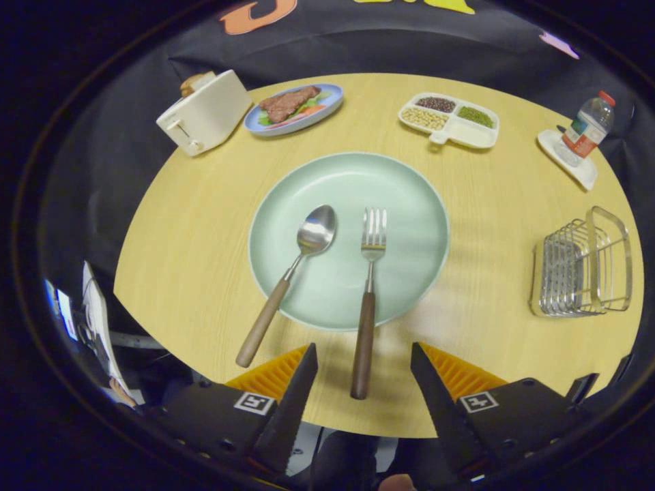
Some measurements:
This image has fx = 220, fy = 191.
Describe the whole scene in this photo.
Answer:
A light wood-coloured table is set with a large round plate in the middle, with a spoon and a fork resting on it. Around it are a dish of what looks like meat, a divided tray of small grains or beans, a bottle on a white dish, a wire rack and a white container. Dark fabric hangs behind the table, and two gripper fingers with orange pads show at the bottom.
what depth is the pale green plate @ (405,198) at
A rough figure will do.
Answer:
23 centimeters
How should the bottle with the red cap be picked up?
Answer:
Grip it gently around its body and keep it upright so it doesn't tip or get crushed.
is the camera less than 12 centimeters away from the fork @ (370,286)
Answer yes or no.
Answer:
no
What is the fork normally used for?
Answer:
Picking up and eating food
